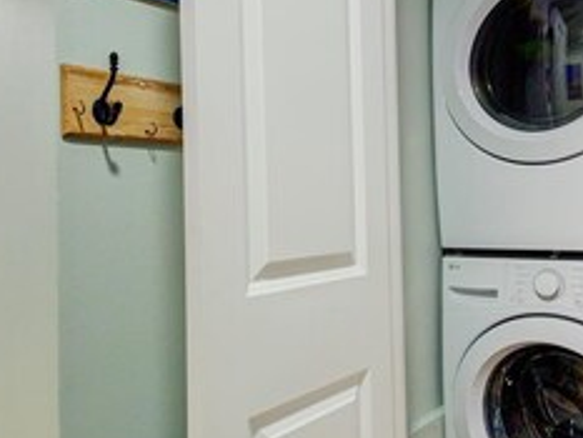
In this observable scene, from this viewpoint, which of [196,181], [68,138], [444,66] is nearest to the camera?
[196,181]

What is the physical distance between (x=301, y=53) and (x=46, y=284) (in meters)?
0.56

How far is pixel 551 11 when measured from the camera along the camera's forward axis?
1.45 metres

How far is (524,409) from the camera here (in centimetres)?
156

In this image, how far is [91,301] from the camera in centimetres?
97

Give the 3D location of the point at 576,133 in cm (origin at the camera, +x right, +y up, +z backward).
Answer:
(69, 21, -133)

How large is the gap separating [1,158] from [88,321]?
378 mm

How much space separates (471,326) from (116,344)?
945 millimetres

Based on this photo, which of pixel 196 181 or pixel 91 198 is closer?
pixel 196 181

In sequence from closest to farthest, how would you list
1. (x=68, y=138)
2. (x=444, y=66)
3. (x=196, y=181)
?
1. (x=196, y=181)
2. (x=68, y=138)
3. (x=444, y=66)

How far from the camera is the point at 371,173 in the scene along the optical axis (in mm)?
1055

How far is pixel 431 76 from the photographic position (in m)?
1.65

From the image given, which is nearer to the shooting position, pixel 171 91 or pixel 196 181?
pixel 196 181

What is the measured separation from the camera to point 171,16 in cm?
106

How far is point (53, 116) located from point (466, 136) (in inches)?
41.5

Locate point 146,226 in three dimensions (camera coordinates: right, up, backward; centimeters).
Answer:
(-25, -1, -104)

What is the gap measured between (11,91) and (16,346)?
46 cm

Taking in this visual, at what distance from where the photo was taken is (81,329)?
96 centimetres

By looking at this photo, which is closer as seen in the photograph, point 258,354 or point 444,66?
point 258,354

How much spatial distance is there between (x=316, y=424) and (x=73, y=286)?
0.45m

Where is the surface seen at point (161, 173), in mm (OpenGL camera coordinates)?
(-227, 83, -1048)

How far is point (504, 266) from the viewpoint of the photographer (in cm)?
148

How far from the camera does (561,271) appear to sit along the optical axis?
136 cm
